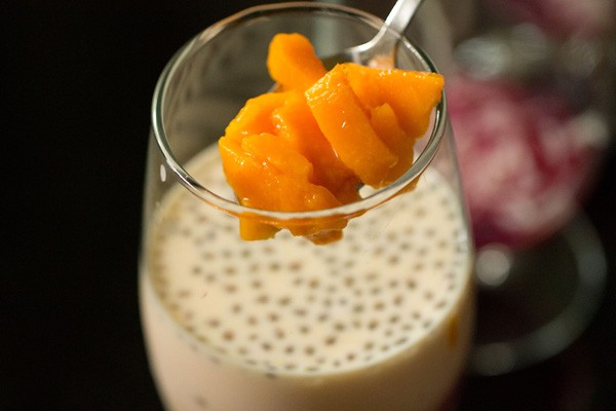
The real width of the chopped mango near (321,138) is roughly 46 mm.
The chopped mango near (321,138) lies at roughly 283 mm from the camera.
